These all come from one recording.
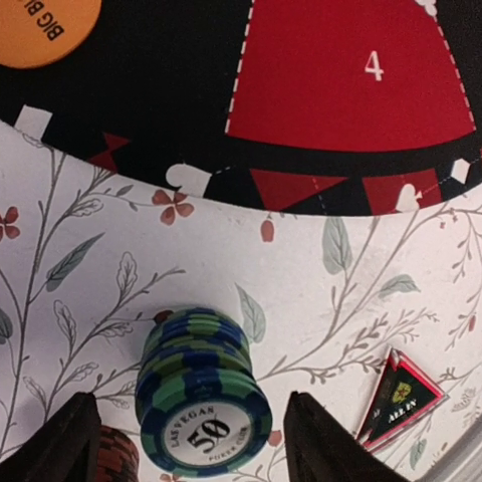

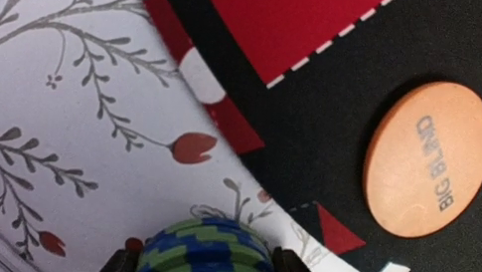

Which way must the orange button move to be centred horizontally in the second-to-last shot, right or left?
Right
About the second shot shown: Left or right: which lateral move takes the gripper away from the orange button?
Left
